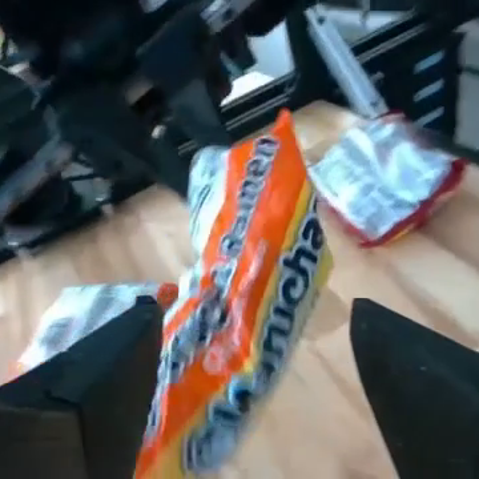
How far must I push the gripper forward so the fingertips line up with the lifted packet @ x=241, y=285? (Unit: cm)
1.5 cm.
